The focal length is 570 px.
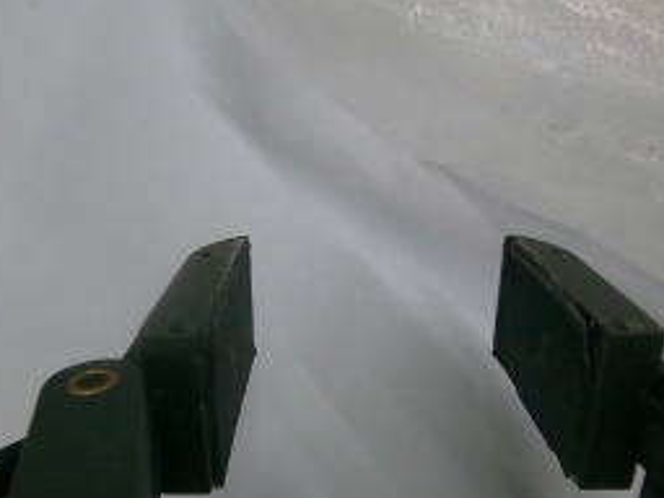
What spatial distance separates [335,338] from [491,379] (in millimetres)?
35

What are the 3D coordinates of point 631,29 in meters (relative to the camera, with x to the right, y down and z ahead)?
(0.043, -0.031, 0.080)

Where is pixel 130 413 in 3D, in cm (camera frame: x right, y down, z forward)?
(-2.2, 1.8, 6.2)

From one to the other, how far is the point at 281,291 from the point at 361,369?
0.028 meters

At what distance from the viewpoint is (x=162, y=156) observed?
16.5 centimetres

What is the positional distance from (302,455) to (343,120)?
0.301 ft

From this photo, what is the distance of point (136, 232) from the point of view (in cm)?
15.2

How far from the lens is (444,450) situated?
0.365 ft

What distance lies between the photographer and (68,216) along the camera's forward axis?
6.25 inches

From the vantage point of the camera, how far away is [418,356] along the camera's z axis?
122 mm

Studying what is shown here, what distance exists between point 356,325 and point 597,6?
0.078m

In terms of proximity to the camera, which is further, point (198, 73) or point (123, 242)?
point (198, 73)

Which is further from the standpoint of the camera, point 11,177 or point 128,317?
point 11,177

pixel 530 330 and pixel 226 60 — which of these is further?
pixel 226 60

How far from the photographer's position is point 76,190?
0.163 meters

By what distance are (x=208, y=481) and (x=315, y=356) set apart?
0.184ft

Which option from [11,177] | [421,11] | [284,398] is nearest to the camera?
[421,11]

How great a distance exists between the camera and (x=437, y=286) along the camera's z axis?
130 mm

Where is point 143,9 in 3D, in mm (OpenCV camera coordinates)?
(-66, -85, 203)

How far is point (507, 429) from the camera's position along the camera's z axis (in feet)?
0.365

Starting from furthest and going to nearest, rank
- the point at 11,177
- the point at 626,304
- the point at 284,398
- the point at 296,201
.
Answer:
the point at 11,177, the point at 296,201, the point at 284,398, the point at 626,304

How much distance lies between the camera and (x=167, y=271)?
0.144m
